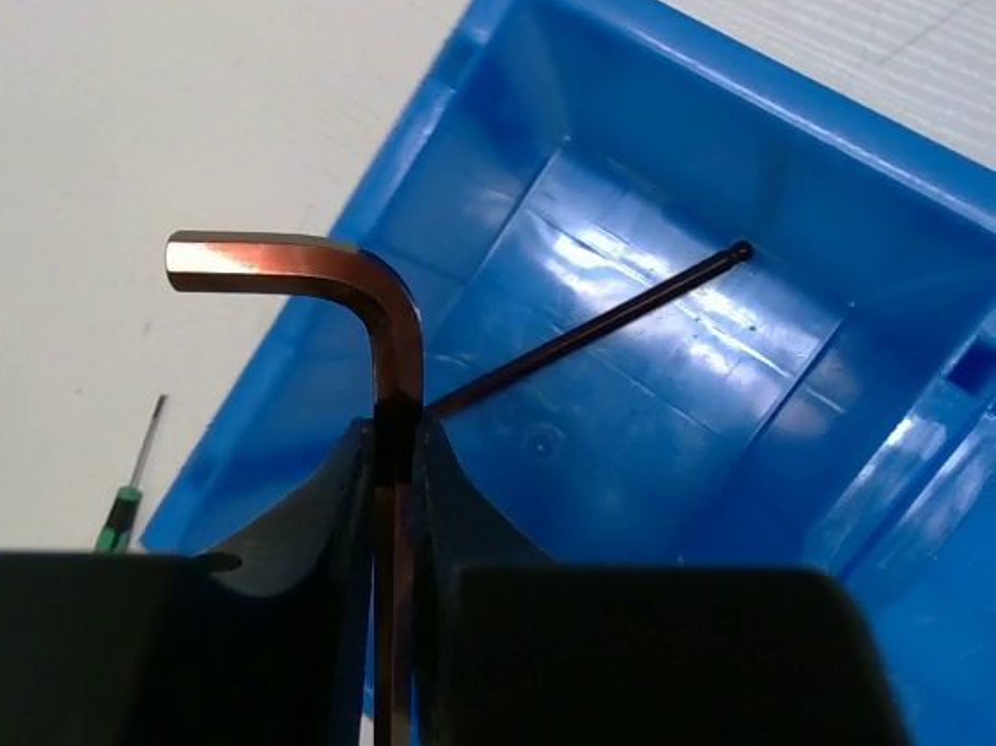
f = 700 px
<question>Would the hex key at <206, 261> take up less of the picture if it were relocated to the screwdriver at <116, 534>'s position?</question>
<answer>Yes</answer>
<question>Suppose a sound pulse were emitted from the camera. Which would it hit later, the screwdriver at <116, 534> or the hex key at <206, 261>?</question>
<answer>The screwdriver</answer>
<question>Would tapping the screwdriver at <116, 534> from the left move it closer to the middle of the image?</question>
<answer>Yes</answer>
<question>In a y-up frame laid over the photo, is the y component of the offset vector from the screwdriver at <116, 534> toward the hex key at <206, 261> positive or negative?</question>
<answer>Positive</answer>
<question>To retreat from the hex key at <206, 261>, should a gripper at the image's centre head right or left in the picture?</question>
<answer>Right</answer>
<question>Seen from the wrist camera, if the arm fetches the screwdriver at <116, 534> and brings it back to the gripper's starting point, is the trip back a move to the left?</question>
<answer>No</answer>
